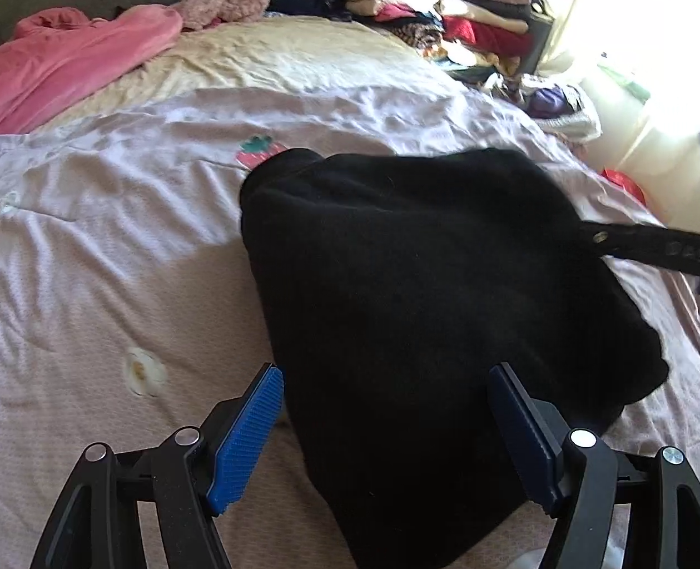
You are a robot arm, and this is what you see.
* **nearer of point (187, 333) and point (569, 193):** Point (187, 333)
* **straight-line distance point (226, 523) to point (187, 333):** 11.3 cm
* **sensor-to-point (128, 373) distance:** 16.9 cm
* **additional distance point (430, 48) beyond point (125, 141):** 90.6 cm
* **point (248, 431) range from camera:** 8.8 cm
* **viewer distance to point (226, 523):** 12.8 cm
